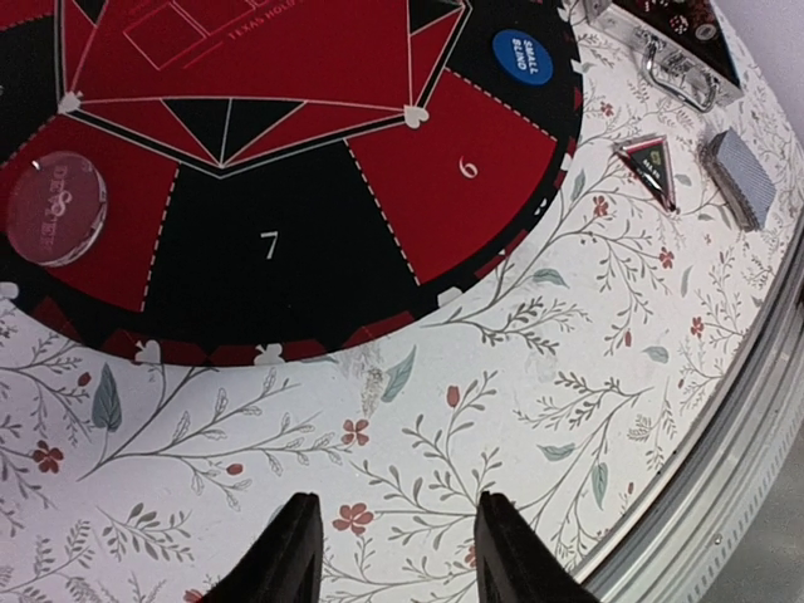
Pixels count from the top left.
Approach-axis distance from fingertips to the blue disc at x=523, y=57, please. Measure in centimeters. Number only. 24.3
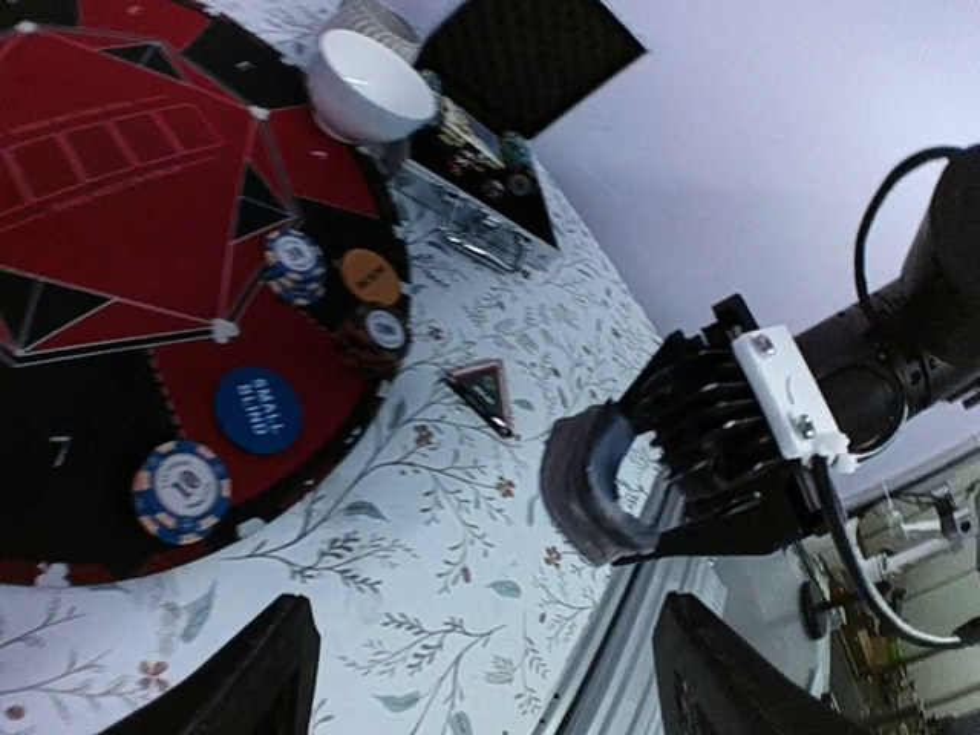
Approach-axis distance from fingertips to the white bowl at x=356, y=114, please. Measure in centimeters. Number only. 34.7
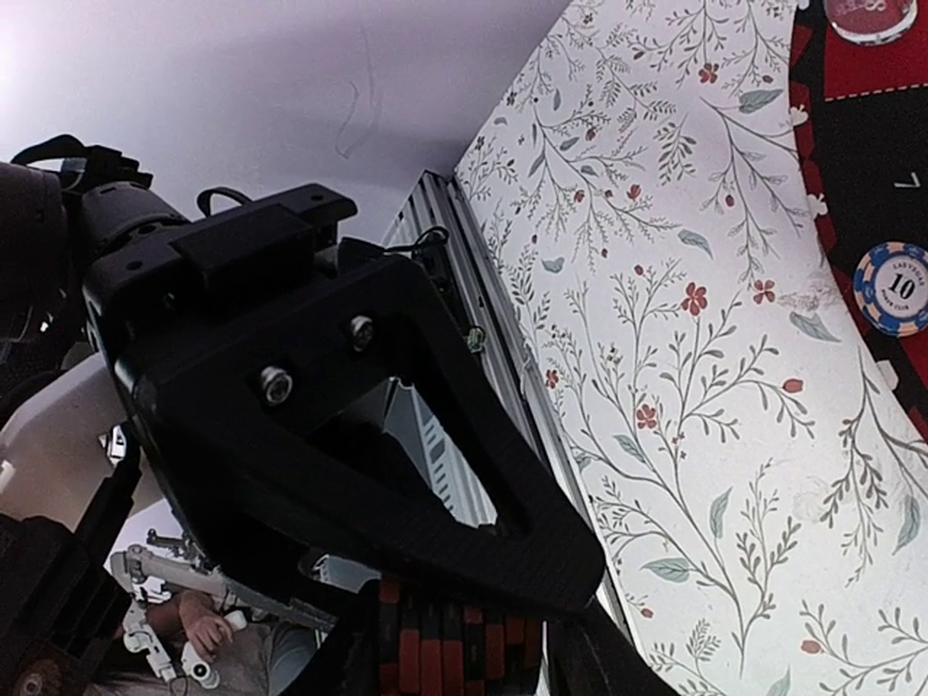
Approach-axis distance from fingertips to the blue-white chip at x=891, y=279, please. Measure in centimeters. Number only. 9.4
